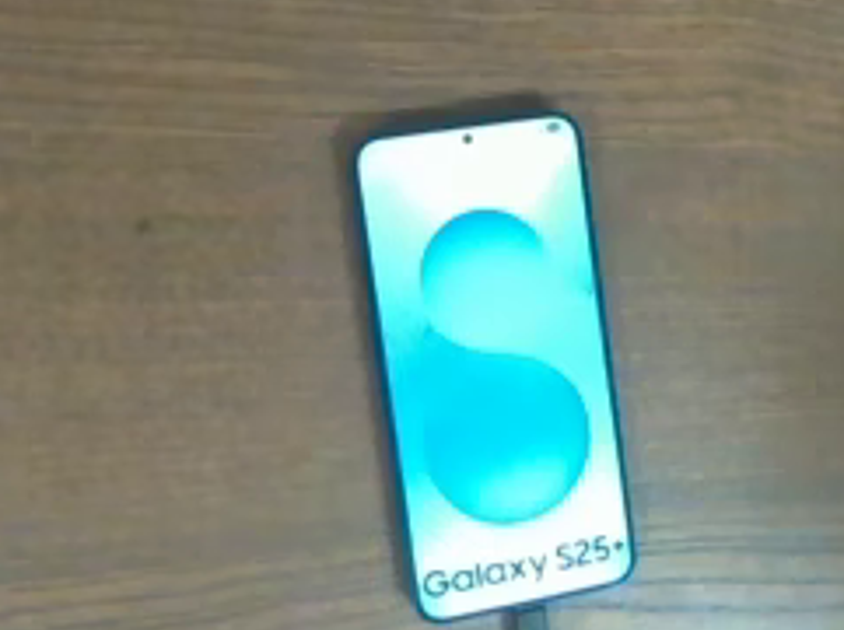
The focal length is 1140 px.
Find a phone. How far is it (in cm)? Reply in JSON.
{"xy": [467, 187], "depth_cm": 36.3}
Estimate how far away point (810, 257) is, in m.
0.40
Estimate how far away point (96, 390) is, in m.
0.35
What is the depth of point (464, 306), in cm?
36.4
